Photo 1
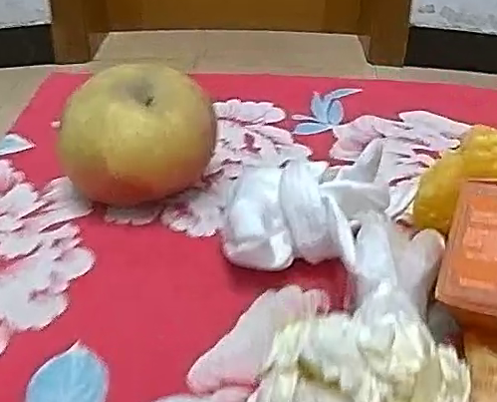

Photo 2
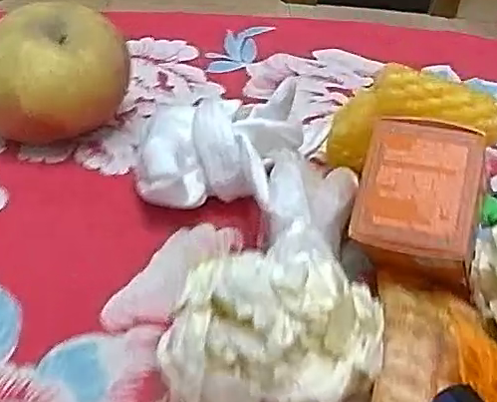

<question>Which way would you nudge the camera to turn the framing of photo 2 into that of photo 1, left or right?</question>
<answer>left</answer>
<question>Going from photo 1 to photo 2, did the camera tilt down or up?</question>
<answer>down</answer>
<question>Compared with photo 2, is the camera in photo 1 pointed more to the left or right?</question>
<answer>left</answer>
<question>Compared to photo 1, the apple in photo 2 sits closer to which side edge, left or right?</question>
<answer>left</answer>
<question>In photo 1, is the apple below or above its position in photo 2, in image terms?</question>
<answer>below</answer>
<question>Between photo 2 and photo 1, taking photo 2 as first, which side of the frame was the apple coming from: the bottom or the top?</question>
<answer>the top</answer>
